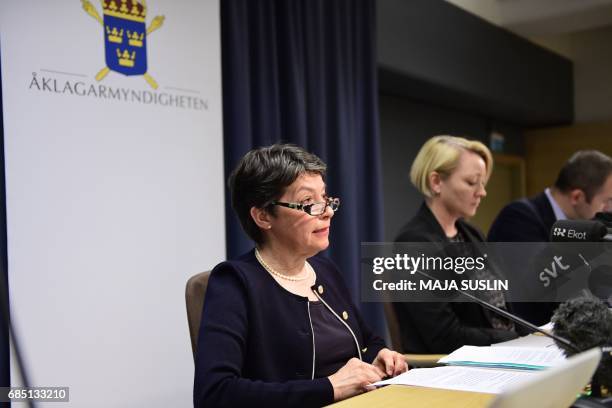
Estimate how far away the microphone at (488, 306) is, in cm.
127.1
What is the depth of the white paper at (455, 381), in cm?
144.2
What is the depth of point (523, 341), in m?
1.90
